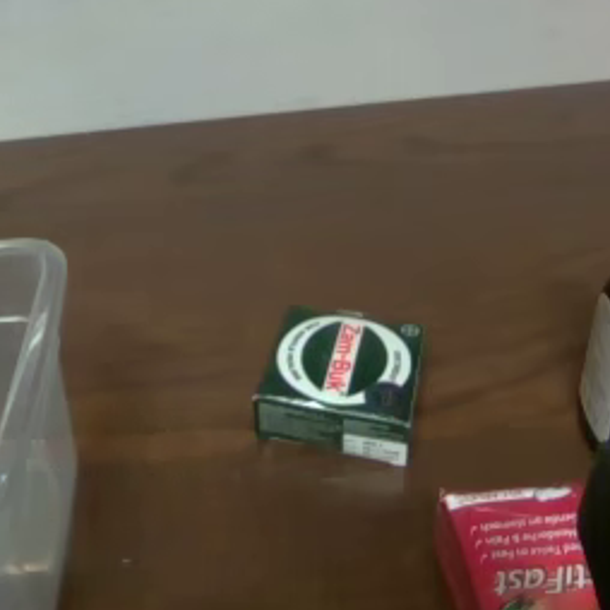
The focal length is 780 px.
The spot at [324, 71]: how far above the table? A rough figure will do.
3 centimetres
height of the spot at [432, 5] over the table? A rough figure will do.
7 centimetres
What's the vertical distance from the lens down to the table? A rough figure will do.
25 centimetres
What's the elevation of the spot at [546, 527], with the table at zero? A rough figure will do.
3 centimetres
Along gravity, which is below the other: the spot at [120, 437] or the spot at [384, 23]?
the spot at [120, 437]
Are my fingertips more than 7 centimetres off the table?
yes
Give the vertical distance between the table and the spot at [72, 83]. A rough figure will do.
4 centimetres
